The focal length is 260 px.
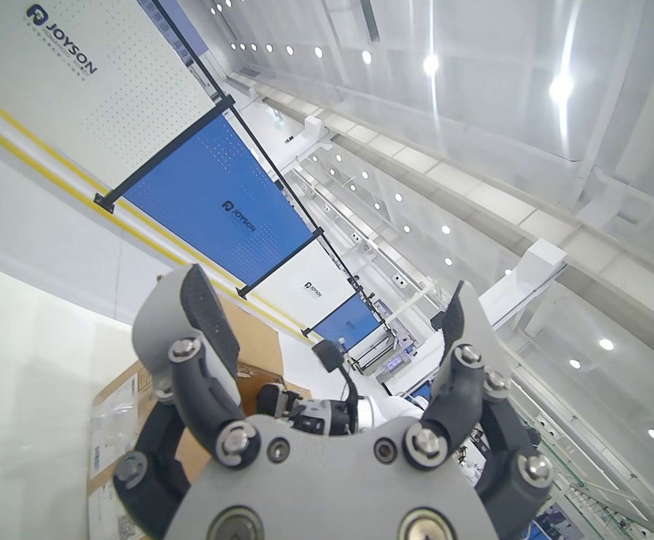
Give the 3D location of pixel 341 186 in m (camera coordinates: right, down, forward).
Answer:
(0.601, -3.373, 10.261)

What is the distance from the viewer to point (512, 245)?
24.185 feet

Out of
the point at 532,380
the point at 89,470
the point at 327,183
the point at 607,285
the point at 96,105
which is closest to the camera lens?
the point at 89,470

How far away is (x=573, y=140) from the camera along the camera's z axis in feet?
19.35

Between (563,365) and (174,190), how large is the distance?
11058 millimetres

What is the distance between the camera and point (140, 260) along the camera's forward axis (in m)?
1.71

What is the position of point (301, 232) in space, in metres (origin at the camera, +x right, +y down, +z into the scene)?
(-0.267, -0.406, 2.752)

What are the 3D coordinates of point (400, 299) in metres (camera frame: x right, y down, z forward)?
(2.570, 1.005, 8.790)

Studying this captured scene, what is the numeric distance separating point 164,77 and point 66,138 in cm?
71.1

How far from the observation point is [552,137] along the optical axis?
245.19 inches

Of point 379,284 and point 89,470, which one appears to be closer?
point 89,470

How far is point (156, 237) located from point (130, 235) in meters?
0.25

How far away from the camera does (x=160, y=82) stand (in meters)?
1.53

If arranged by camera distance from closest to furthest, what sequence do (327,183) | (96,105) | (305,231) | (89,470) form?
1. (89,470)
2. (96,105)
3. (305,231)
4. (327,183)

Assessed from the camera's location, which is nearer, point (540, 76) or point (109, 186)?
point (109, 186)

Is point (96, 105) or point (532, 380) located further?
point (532, 380)

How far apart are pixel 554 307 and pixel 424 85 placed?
787.6 cm

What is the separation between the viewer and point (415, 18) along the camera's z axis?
6506 mm

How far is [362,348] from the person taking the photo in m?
5.44

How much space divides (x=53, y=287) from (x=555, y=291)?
963.5 centimetres

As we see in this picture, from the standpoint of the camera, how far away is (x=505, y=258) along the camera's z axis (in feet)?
25.12

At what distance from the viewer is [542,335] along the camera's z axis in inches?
318.36

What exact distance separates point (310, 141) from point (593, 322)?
10.60 m
